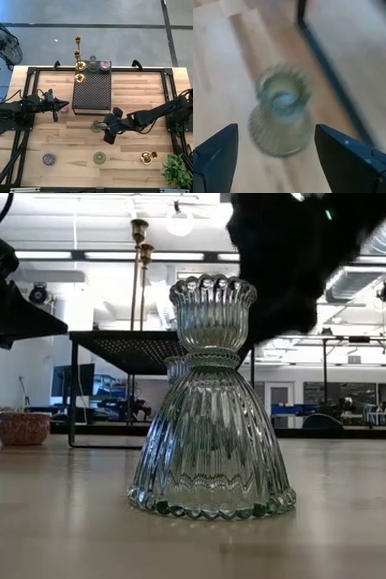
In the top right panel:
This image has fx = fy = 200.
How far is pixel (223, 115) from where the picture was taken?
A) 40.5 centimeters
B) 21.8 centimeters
B
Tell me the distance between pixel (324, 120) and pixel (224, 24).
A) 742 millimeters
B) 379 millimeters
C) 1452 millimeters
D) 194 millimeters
D
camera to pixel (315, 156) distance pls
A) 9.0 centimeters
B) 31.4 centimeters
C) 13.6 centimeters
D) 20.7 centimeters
D
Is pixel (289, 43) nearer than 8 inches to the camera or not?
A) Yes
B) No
B
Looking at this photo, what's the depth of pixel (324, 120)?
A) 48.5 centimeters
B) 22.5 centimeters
B
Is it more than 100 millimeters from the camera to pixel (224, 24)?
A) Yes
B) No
A
